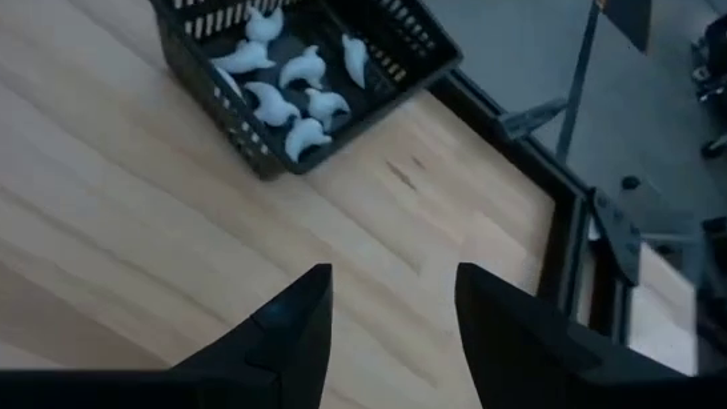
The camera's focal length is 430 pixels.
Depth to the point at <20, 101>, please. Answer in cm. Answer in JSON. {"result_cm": 19}
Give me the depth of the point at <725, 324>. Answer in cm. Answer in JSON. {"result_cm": 204}
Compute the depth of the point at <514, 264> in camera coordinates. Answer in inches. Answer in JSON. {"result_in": 12}
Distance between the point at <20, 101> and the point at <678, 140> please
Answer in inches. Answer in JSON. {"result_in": 124}
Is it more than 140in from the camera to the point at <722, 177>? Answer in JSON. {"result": false}
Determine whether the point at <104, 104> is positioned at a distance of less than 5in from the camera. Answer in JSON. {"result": false}
